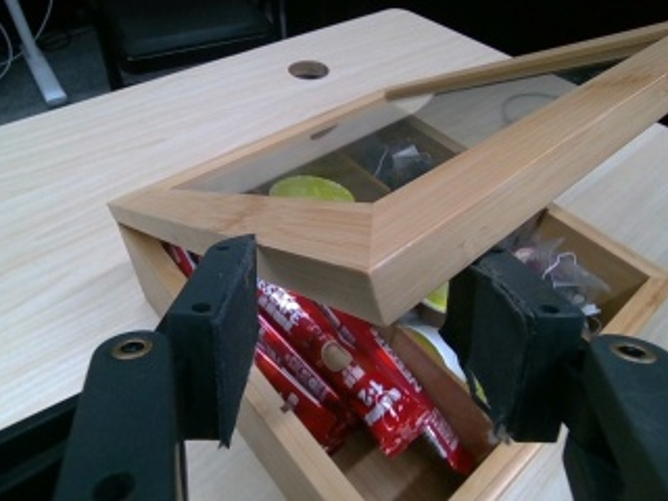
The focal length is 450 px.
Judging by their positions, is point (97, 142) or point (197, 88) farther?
point (197, 88)

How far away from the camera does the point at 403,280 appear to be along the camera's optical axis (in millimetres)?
84

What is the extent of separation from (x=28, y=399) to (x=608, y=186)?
0.49 meters

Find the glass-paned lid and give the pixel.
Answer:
(418,220)

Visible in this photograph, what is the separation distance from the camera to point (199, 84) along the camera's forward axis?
512 millimetres

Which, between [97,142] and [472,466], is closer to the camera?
[472,466]

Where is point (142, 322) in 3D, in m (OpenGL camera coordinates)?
(-0.128, -0.048, -0.298)

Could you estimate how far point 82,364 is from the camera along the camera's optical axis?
0.28 metres

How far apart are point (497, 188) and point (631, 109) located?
7.2cm

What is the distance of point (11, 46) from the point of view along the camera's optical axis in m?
1.74

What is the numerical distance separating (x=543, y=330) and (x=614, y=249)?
0.799 feet

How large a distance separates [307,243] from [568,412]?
5.7 cm

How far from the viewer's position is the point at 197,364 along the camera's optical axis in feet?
0.24

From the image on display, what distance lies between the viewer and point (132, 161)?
41.0cm

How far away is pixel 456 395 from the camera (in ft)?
0.68

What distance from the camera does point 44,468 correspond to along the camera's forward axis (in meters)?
0.06

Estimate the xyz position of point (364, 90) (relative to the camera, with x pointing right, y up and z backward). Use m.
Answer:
(0.035, 0.184, -0.525)

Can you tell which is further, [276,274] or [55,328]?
[55,328]
